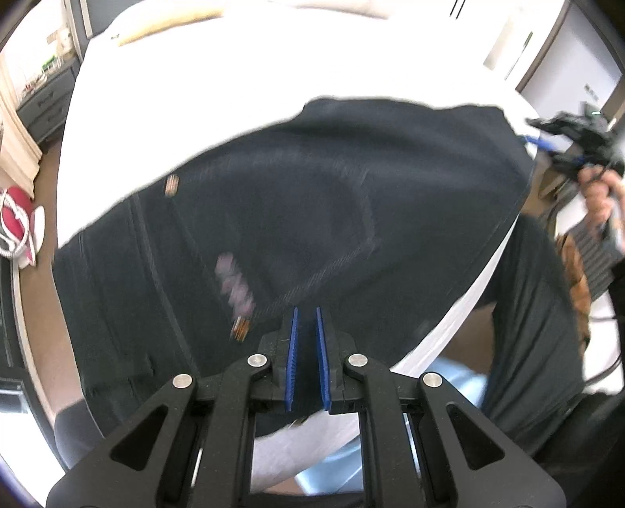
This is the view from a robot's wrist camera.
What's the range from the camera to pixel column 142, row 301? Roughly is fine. 15 cm
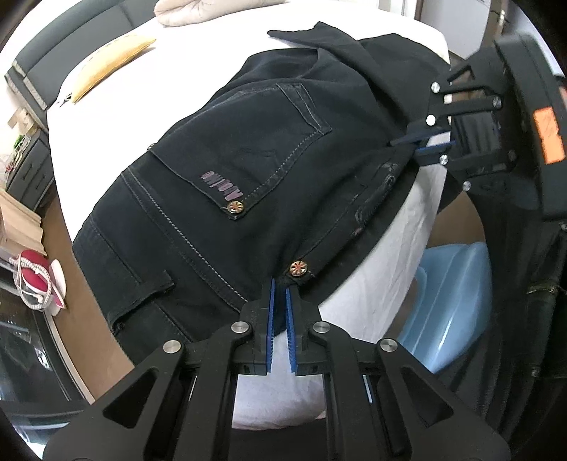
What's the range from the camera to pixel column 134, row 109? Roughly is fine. 34 cm
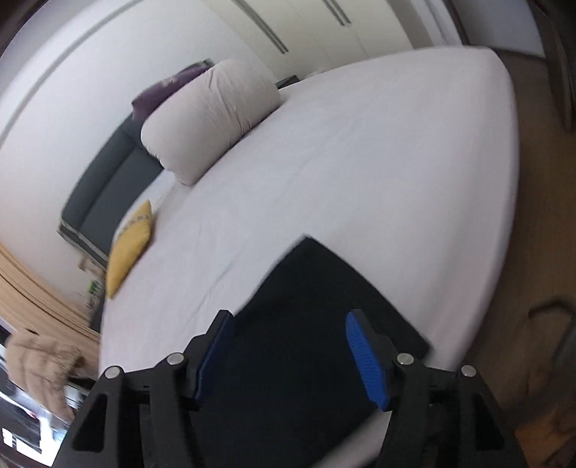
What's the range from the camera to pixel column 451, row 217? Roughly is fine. 22 cm
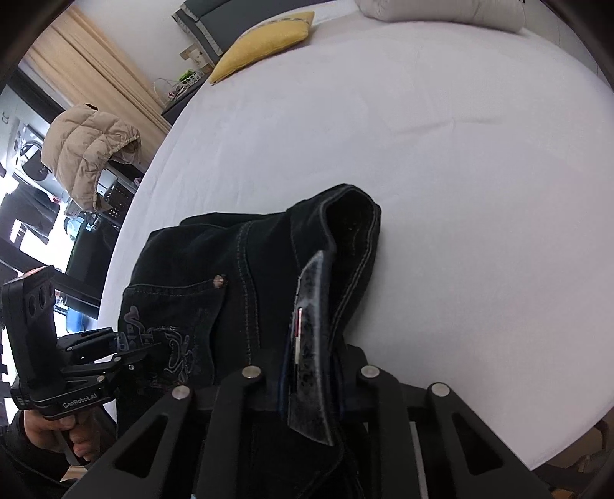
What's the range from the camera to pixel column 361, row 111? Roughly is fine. 29 cm
